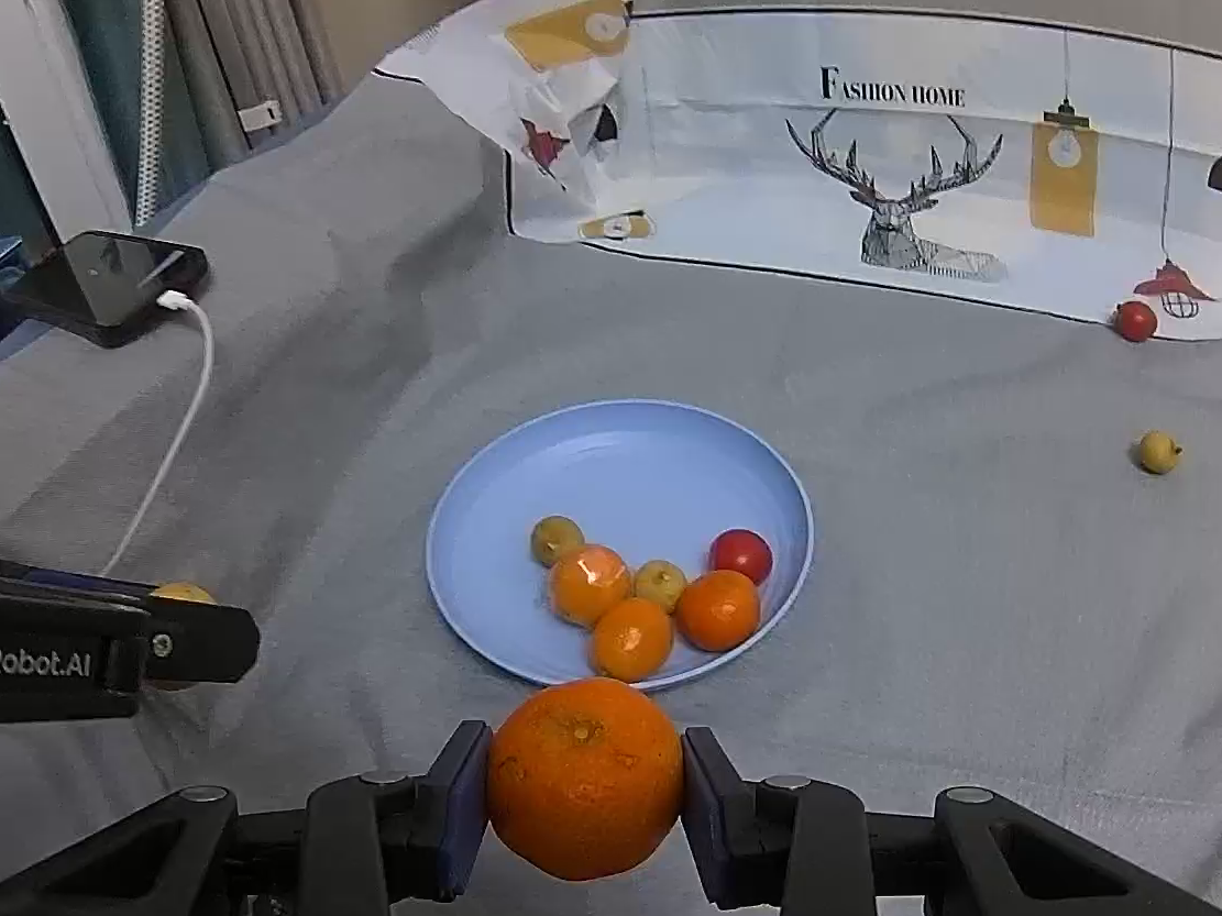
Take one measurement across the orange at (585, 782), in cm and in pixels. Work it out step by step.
Actual size ≈ 3.3 cm
Endpoints: (585, 681), (585, 881)
Size in the image = 881 - 681 = 200 px
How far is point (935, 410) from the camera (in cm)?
47.6
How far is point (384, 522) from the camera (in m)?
0.47
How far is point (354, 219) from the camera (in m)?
0.48
